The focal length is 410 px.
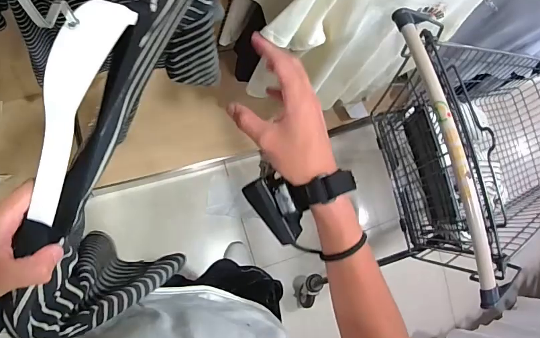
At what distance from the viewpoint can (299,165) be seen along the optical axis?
0.375 meters

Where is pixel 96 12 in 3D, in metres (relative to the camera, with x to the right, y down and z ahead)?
(-0.116, -0.108, 0.250)

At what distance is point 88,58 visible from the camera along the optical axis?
0.252 metres

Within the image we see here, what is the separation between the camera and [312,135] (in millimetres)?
376

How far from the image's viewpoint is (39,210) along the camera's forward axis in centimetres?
26.7

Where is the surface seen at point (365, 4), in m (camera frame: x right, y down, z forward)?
(0.183, -0.290, 0.698)

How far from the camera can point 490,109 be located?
125.7 centimetres

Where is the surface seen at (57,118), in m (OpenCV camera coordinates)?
(-0.144, -0.034, 0.253)

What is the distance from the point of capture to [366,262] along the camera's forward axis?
0.388m

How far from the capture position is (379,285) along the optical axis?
386 mm

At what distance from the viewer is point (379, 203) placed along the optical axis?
160.6 centimetres

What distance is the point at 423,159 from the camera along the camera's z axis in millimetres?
965
